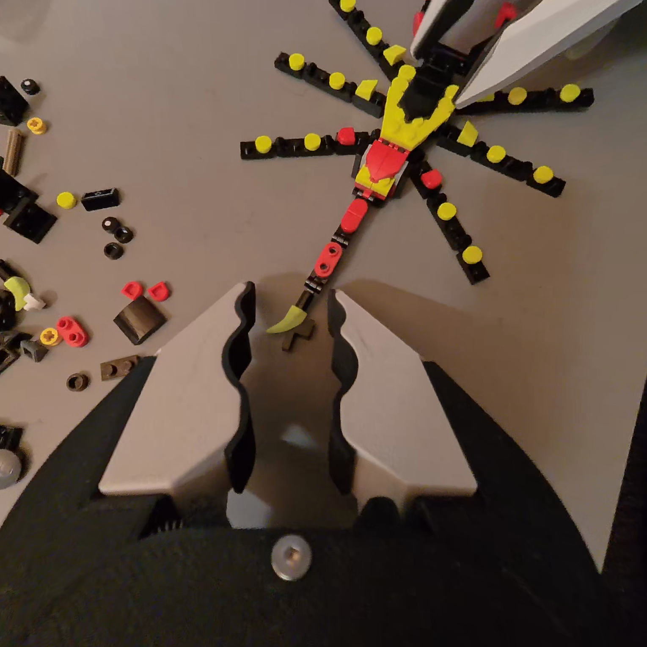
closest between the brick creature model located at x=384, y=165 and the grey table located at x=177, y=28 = brick creature model
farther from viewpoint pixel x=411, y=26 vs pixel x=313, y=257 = pixel x=411, y=26
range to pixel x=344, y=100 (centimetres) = 18.5
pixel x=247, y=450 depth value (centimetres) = 6.9
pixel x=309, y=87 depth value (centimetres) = 18.5
